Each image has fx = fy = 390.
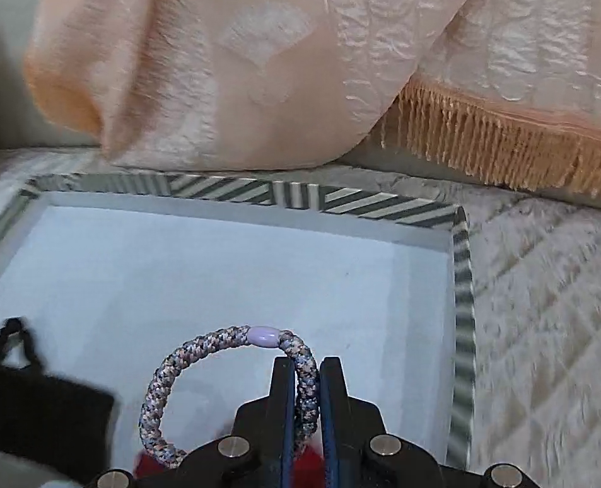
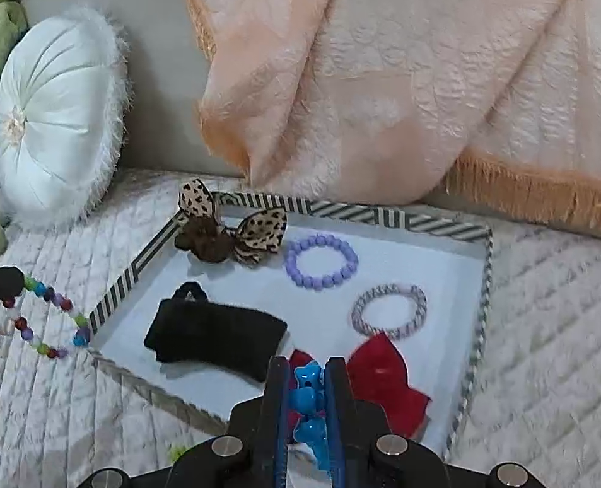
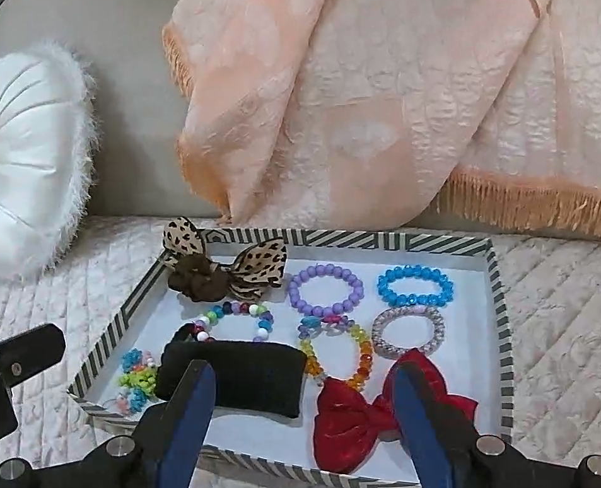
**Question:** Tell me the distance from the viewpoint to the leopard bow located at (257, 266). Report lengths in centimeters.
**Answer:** roughly 37.0 centimeters

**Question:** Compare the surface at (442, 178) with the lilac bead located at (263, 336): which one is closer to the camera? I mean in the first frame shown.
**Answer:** the lilac bead located at (263, 336)

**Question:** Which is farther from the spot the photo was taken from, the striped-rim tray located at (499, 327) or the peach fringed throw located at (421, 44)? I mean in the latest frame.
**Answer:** the peach fringed throw

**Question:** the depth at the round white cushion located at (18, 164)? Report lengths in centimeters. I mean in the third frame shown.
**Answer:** roughly 42.2 centimeters

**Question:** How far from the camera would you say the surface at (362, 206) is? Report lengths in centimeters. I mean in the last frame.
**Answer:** roughly 40.4 centimeters

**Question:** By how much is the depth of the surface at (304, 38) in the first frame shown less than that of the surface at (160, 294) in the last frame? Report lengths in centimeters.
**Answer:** 18.5 centimeters

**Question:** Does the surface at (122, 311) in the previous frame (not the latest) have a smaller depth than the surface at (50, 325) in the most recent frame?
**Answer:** no

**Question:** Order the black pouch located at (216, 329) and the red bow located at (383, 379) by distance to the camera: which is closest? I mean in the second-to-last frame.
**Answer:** the red bow

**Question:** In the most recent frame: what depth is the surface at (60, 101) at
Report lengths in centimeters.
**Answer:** roughly 43.8 centimeters

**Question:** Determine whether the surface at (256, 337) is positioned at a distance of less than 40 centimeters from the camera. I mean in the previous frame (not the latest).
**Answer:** yes

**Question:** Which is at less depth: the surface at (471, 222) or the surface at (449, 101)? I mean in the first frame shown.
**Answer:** the surface at (449, 101)

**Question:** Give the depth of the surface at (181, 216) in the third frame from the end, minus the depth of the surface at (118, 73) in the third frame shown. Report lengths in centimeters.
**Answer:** -22.4 centimeters

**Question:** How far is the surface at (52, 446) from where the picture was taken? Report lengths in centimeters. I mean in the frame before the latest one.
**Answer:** roughly 26.9 centimeters

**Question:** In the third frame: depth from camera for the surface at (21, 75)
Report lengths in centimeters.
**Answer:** roughly 42.6 centimeters

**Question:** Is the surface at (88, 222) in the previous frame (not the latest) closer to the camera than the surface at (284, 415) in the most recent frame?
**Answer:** no

